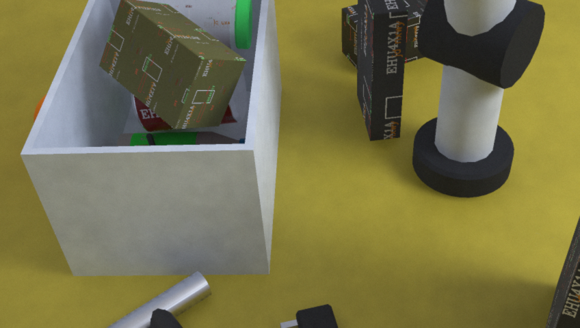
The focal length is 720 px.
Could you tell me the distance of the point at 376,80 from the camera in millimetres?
787

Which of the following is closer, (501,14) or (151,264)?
(501,14)

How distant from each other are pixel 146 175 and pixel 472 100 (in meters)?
0.324

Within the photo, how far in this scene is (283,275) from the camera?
0.715 metres

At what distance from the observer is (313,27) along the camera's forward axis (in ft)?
3.377

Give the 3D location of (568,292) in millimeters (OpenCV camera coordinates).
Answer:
(167, 77, 430)

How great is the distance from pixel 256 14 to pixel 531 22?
327 millimetres

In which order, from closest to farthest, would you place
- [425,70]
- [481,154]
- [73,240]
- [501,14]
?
[501,14] → [73,240] → [481,154] → [425,70]

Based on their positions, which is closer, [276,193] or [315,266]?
[315,266]

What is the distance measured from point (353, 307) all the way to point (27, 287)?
0.328 metres

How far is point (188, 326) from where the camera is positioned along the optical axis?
2.222ft

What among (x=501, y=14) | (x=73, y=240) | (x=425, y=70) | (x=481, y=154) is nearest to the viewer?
(x=501, y=14)

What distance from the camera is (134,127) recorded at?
0.888 meters

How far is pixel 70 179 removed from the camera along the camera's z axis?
631 mm

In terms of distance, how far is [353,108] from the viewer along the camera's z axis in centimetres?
89.4

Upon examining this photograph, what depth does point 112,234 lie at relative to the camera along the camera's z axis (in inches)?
26.80

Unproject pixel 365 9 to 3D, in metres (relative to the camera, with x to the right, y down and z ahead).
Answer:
(0.081, -0.167, 0.771)

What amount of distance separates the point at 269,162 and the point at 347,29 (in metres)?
0.277

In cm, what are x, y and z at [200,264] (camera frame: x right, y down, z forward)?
(-8.9, 10.0, 70.9)

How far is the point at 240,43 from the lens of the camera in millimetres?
783

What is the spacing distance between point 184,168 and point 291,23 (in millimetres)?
481

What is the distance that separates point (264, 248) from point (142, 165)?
0.149m

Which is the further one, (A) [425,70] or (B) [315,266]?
(A) [425,70]
